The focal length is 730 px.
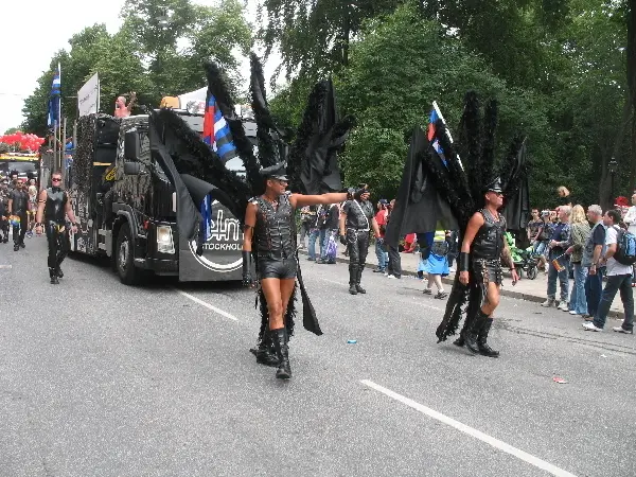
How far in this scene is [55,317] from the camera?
9594 mm

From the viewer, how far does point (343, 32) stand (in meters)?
33.0

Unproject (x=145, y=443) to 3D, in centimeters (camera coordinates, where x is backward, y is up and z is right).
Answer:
(-488, -136, -114)

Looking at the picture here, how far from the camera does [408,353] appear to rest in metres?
8.09

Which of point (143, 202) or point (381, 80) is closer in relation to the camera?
point (143, 202)

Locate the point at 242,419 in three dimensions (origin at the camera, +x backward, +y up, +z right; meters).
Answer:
(-5.46, -1.34, -0.56)

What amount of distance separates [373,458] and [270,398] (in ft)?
5.18

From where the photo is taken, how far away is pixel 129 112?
49.2 feet

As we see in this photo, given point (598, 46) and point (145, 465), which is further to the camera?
point (598, 46)

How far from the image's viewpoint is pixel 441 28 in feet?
95.7

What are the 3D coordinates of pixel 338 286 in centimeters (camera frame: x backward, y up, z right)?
(-1466, -96, 41)

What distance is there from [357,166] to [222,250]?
15.2 m

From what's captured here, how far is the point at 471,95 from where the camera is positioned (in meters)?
7.94

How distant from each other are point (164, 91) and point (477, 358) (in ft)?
157

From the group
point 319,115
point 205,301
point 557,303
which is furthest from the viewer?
point 557,303

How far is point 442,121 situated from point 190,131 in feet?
9.20

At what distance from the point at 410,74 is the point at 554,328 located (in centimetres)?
1721

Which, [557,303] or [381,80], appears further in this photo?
[381,80]

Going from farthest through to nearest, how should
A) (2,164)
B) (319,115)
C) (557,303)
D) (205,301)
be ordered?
(2,164), (557,303), (205,301), (319,115)

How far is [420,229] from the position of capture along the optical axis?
807cm

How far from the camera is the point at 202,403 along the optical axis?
5855 millimetres

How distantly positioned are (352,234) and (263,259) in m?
6.59

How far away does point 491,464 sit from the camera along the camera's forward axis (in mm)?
4637
